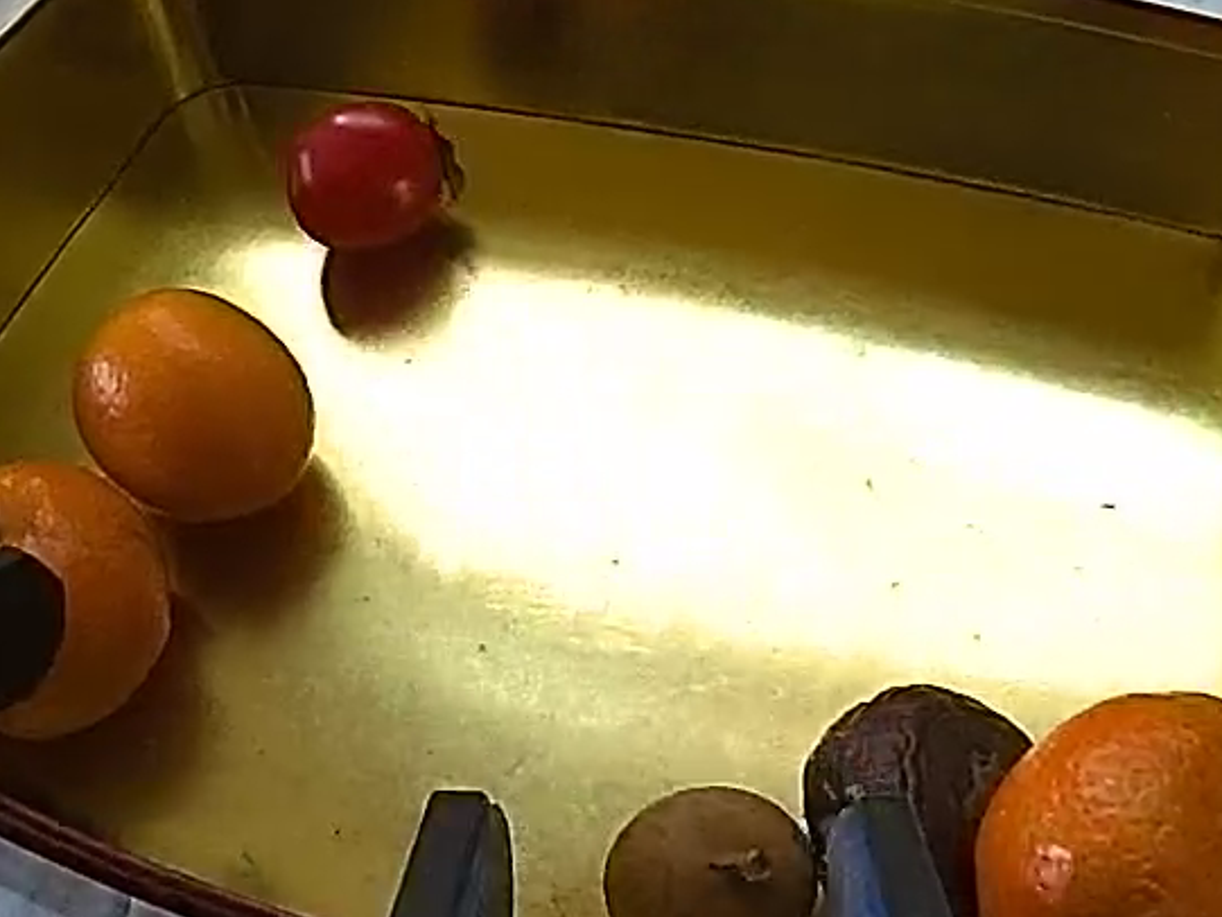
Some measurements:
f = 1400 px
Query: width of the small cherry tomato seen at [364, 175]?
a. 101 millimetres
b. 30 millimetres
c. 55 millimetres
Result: b
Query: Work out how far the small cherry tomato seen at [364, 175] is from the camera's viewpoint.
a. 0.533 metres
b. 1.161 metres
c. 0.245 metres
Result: c
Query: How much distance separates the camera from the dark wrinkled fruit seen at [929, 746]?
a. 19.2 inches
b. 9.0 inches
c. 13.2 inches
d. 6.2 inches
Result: d
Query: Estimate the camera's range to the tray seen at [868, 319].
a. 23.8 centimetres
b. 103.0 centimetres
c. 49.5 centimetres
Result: a
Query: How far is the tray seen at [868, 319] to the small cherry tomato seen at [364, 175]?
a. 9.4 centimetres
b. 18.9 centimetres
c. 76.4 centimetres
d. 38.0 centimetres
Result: a
